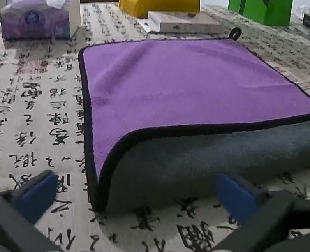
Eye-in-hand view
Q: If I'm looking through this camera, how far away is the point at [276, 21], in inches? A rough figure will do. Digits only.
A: 27
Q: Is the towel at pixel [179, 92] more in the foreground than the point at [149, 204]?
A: No
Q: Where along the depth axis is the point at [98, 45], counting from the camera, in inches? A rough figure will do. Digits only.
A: 17
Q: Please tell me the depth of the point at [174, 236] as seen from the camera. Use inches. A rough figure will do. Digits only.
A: 7
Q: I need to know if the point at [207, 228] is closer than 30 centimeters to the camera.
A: Yes
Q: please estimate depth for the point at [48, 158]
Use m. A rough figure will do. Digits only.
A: 0.23
